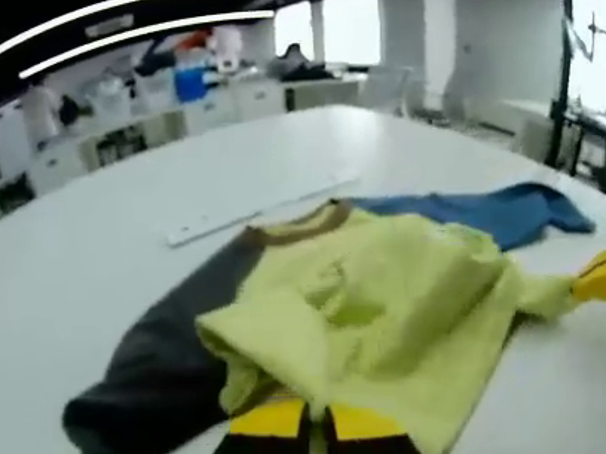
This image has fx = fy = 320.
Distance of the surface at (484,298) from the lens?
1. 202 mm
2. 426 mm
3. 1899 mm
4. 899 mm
1

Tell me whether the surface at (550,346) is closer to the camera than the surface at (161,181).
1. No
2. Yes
2

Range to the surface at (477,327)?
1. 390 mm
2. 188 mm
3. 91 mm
2

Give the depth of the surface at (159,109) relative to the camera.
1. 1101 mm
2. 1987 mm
2

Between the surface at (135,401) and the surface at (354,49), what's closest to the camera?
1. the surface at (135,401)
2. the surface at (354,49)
1

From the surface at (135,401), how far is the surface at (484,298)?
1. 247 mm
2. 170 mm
1

